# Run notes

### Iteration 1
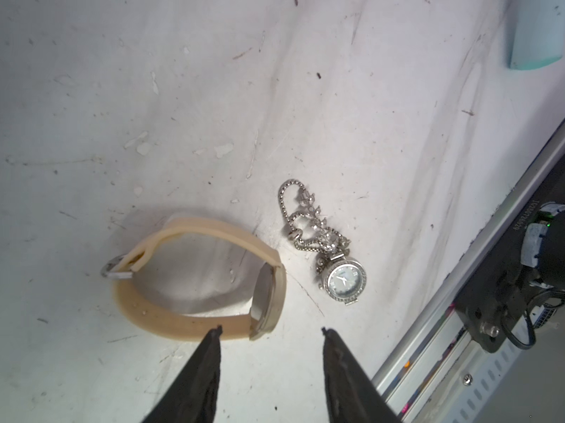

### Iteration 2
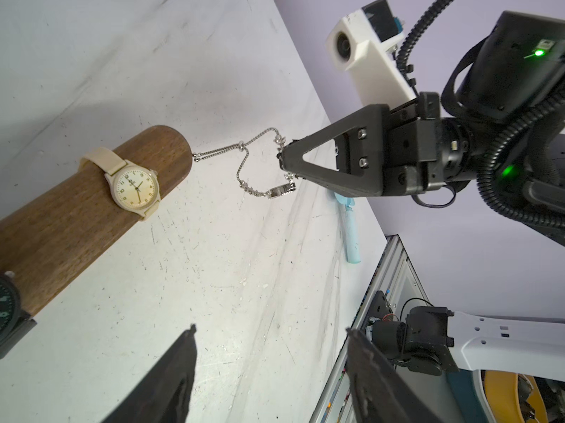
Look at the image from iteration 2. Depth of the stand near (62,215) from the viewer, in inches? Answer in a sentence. It's 5.7 inches away.

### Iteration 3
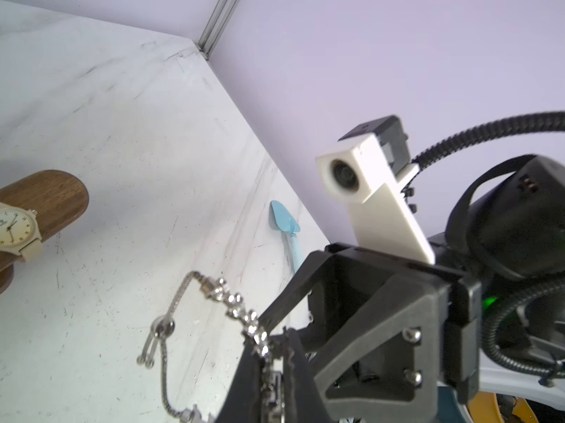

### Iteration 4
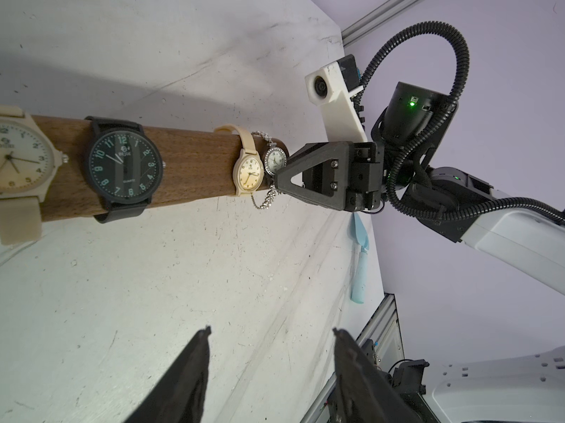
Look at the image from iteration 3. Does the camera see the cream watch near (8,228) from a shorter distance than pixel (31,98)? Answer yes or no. yes

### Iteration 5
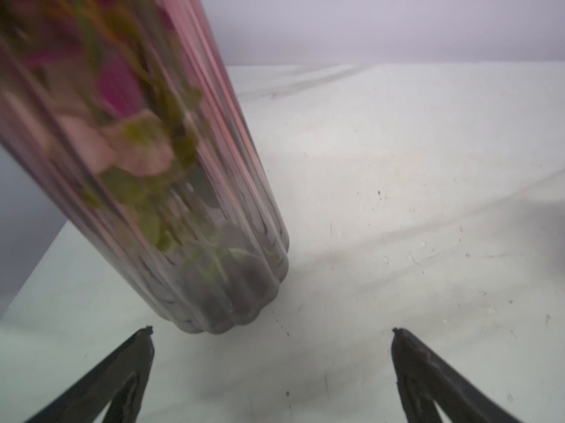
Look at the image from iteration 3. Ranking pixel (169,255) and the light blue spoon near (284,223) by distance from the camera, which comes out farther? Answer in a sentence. The light blue spoon near (284,223) is further away.
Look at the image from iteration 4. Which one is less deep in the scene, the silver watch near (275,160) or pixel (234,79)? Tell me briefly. Should be the silver watch near (275,160).
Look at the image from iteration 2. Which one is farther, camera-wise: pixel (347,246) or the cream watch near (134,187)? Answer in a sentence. Pixel (347,246) is deeper.
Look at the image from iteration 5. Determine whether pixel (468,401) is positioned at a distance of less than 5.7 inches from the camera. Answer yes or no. yes
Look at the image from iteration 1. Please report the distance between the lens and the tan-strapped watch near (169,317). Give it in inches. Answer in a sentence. I'd estimate 4.6 inches.
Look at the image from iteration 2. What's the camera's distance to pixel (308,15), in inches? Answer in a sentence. Its depth is about 22.8 inches.
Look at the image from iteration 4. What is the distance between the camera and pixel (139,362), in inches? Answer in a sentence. I'd estimate 8.1 inches.
